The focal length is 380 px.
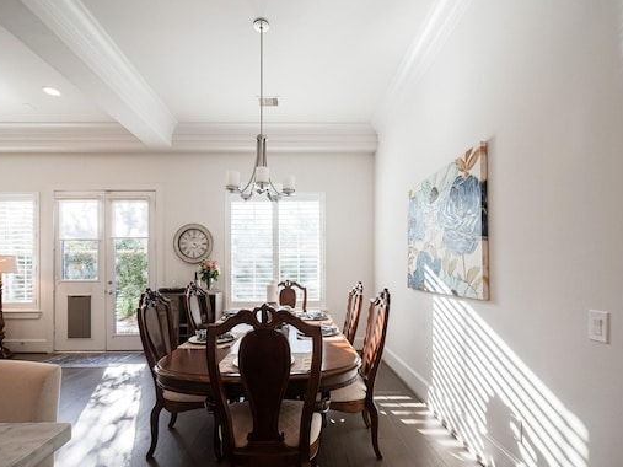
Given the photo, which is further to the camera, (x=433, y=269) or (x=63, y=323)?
(x=63, y=323)

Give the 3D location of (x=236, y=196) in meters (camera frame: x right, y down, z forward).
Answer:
(-1.11, -0.55, 5.59)

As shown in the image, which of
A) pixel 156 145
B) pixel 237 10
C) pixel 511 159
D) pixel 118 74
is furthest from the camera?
pixel 156 145

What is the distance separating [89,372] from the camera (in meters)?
4.36

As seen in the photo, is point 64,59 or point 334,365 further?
point 64,59

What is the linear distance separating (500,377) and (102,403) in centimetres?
332

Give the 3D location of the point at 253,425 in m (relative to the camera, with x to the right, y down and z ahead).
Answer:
(-0.27, 0.89, 1.77)

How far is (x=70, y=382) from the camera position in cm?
401

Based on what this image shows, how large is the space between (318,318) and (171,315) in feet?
4.31

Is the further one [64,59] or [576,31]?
[64,59]

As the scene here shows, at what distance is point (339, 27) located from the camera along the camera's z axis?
10.3ft

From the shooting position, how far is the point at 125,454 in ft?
8.36

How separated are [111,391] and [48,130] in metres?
3.71

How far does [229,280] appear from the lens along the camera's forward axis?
5.52m

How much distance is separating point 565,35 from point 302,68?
2445mm

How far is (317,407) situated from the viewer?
79.0 inches

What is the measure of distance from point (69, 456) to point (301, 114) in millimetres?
4237

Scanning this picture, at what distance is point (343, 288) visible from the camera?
220 inches

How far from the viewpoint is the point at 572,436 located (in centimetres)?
174

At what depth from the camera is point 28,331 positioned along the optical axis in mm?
5325

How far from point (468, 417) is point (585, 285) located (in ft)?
4.70

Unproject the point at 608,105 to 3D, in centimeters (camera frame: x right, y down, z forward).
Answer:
(118, -51, 158)

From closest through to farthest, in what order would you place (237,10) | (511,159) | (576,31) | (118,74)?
(576,31), (511,159), (237,10), (118,74)
